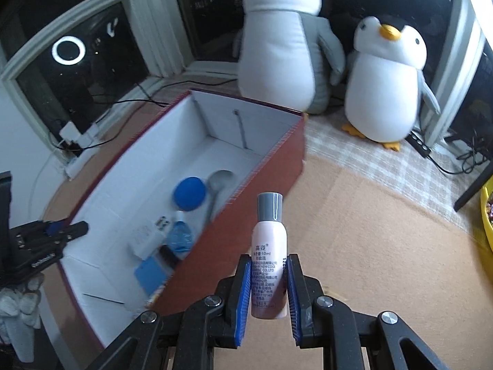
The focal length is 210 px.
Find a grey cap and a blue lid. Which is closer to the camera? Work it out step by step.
Grey cap: at (270, 201), depth ≈ 12.2 cm
Blue lid: at (190, 194), depth ≈ 27.6 cm
Depths: 12.2 < 27.6
Closer to the camera: grey cap
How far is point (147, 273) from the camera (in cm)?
23.4
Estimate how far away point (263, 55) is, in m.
0.264
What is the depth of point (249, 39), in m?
0.263
